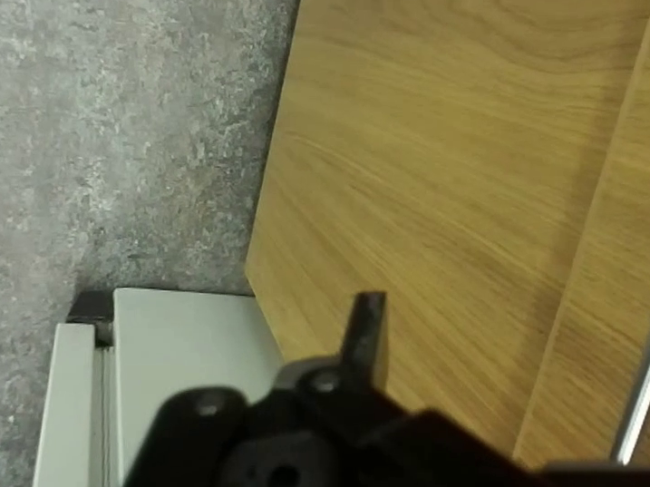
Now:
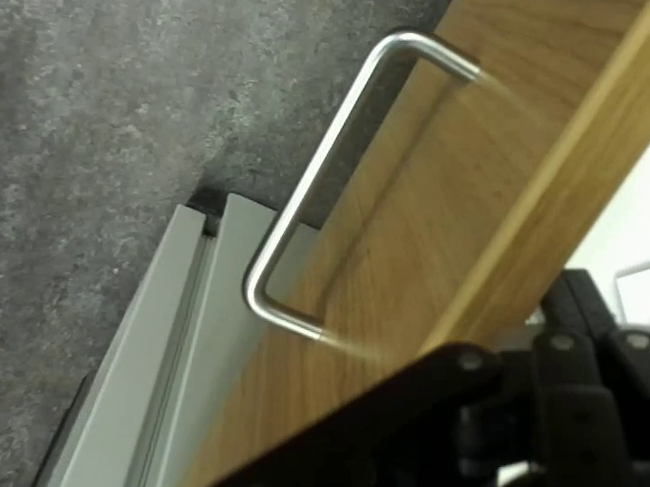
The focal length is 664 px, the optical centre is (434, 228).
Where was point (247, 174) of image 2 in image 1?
[127, 262]
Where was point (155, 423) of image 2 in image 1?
out of view
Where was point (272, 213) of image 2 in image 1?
[170, 294]
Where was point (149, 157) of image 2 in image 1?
[6, 281]
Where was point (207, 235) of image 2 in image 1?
[101, 346]
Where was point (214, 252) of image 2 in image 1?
[115, 362]
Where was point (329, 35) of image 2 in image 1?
[170, 85]
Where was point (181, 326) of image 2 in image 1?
[102, 469]
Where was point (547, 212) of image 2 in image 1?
moved
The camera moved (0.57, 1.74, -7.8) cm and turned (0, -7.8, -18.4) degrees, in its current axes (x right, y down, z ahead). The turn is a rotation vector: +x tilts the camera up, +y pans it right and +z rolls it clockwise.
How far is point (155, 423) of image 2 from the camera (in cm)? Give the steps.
Match in image 1: out of view, so can't triangulate
Estimated depth ≈ 51.3 cm
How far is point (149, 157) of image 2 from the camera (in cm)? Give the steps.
Match in image 1: (6, 281)
Lens distortion: small
Corrected for the turn = (6, 281) rotated by (0, 7.8, 18.4) degrees = (128, 163)
Shift in x = 128 − 149 = -21 px
Pixels from centre = 128 − 434 = -306 px
Depth = (focal length × move right − pixels from centre × move ahead) / shift = (664 × 0.57 − (-306) × (-7.8)) / (-21) = (378.48 − 2386.8) / (-21) = -2008.32 / (-21) = 95.6 cm
